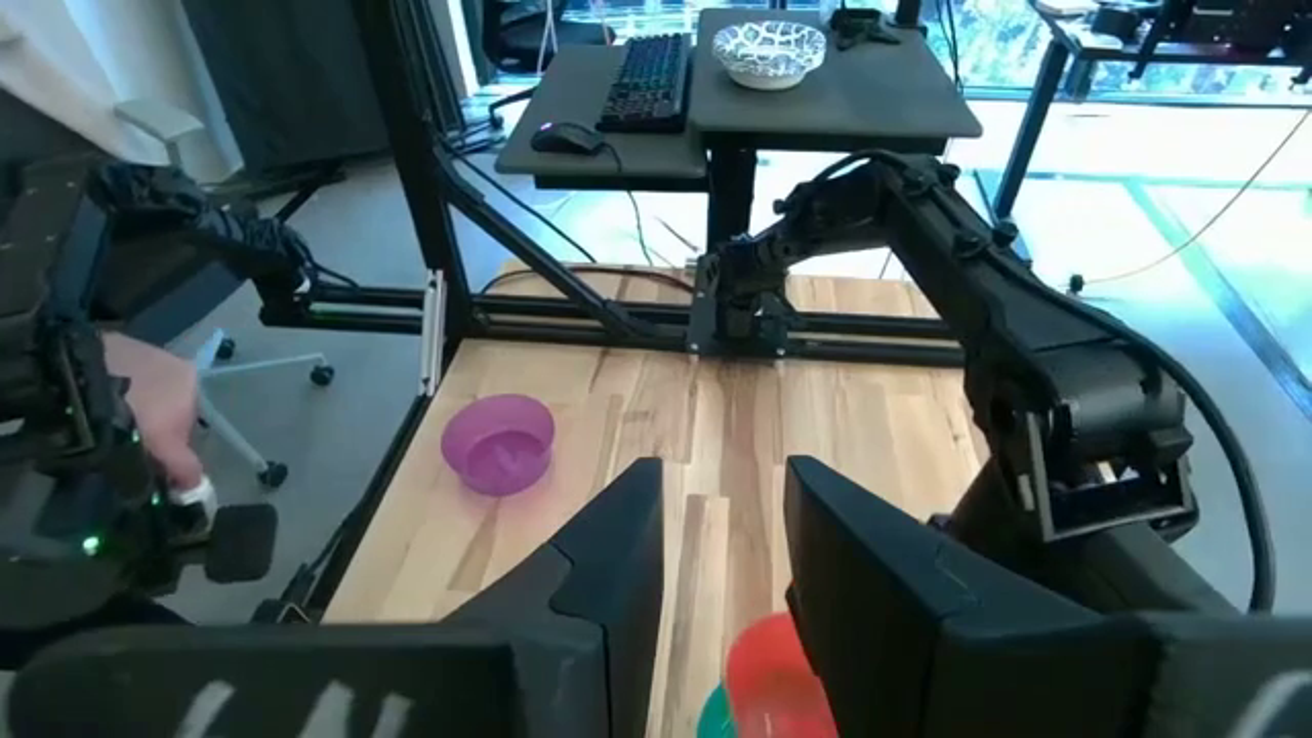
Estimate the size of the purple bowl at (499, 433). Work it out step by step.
Actual size: about 11.6 cm
Edges: (441, 444), (550, 444)
Apparent size = 550 - 441 = 109 px
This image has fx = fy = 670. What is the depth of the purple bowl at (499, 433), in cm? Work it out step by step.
Depth = focal length * actual size / apparent size = 670 * 11.6 / 109 = 71.3 cm
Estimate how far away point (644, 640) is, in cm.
8.2
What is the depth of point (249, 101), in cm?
291.6
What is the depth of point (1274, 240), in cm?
274.3
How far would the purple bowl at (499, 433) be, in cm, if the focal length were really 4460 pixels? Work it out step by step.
Depth = focal length * actual size / apparent size = 4460 * 11.6 / 109 = 474.6 cm
